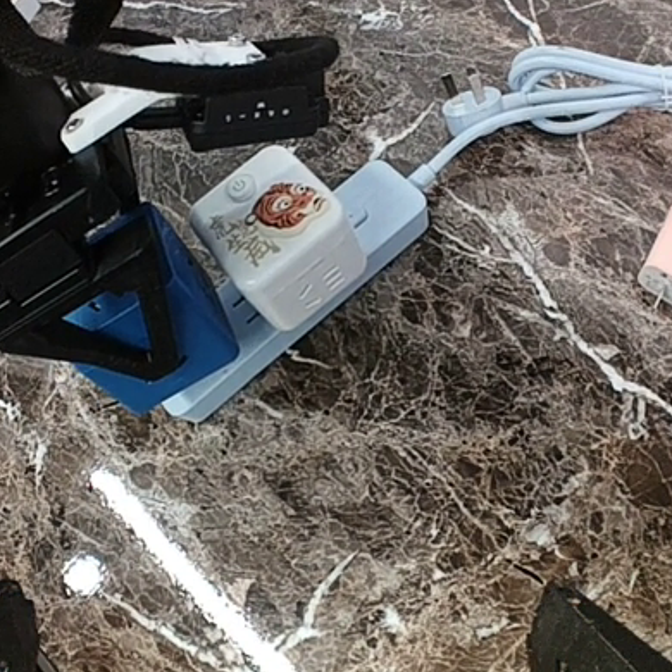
(1) If the tiger cube seen at [274, 228] is handed over to where the pale blue power strip sits, which way does it travel in the image, left or right?
Solution: right
(2) Which way should the wrist shift in the image, left or right, to go from hovering above the tiger cube seen at [274, 228] to hovering above the pale blue power strip?
Solution: right
